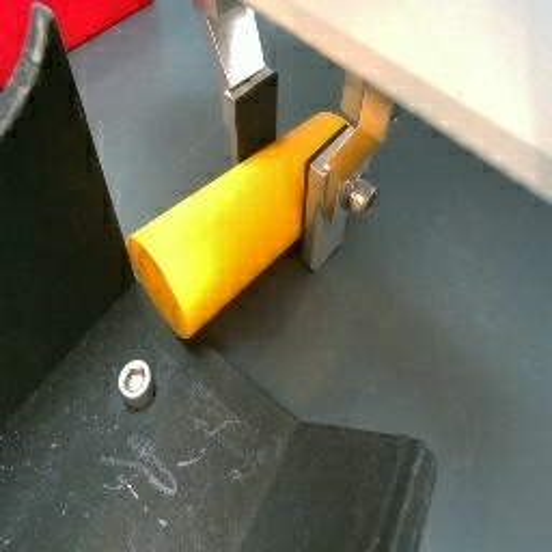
> In this image, is the point at [449, 54] over 10 cm away from the camera?
Options: No | Yes
No
> Estimate depth: the point at [445, 402].
Options: 19 cm | 11 cm
11 cm
> What's the depth to the point at [106, 507]?
Options: 17 cm | 9 cm
9 cm
> What's the distance from my viewpoint to the point at [229, 477]?
Options: 2 cm | 9 cm | 5 cm | 3 cm
9 cm
